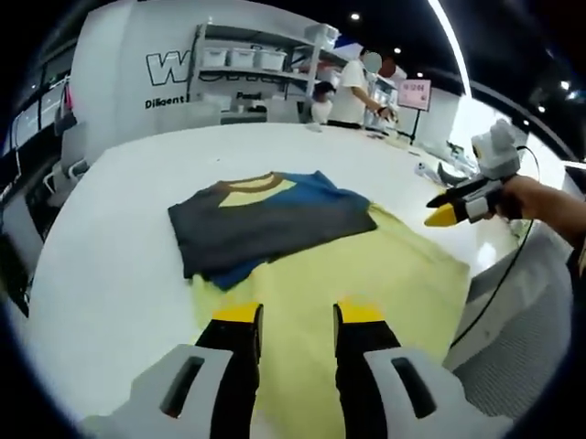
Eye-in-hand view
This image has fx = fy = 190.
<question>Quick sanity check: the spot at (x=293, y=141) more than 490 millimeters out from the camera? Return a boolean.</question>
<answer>True</answer>
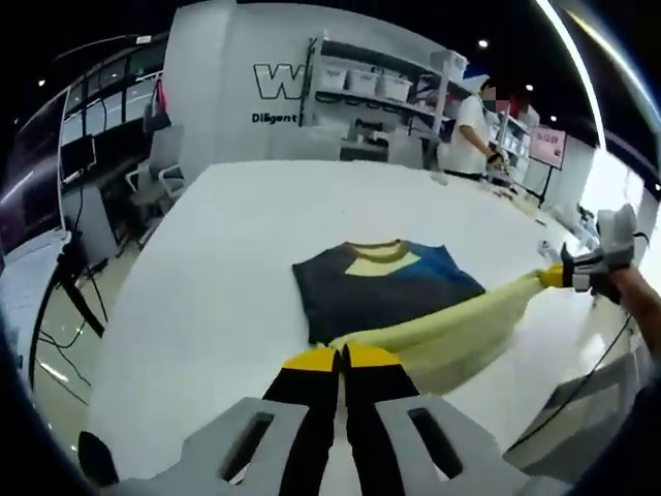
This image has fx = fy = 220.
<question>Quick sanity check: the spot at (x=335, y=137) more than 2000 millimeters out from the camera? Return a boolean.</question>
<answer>False</answer>
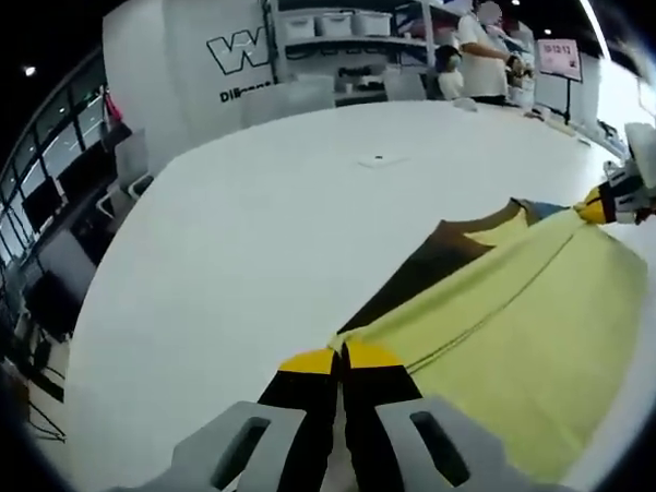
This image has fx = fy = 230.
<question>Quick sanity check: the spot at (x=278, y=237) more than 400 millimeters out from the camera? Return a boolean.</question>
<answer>False</answer>
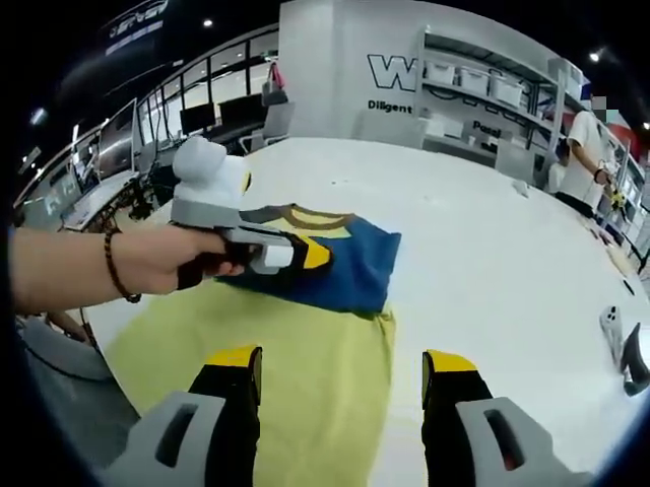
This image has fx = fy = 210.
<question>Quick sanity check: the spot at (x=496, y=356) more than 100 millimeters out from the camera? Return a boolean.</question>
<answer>True</answer>
